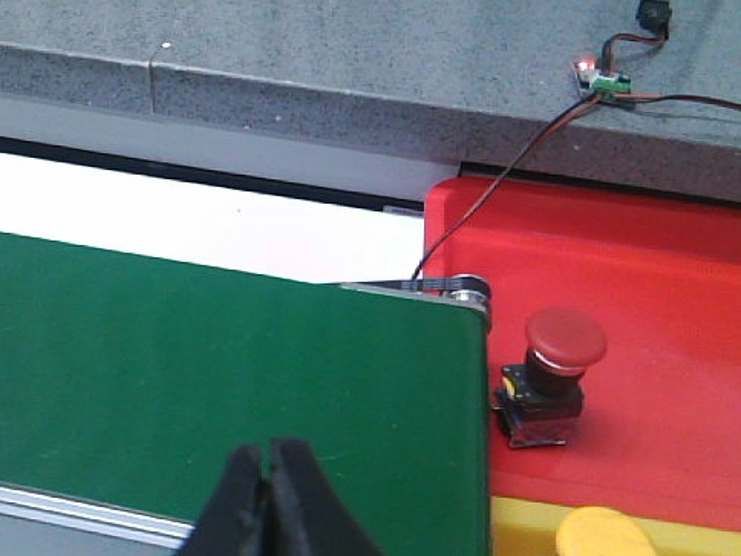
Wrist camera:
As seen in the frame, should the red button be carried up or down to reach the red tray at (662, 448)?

Down

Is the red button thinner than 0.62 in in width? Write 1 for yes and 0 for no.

0

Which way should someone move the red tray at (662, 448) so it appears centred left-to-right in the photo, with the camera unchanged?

Left

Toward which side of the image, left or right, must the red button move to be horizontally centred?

Left

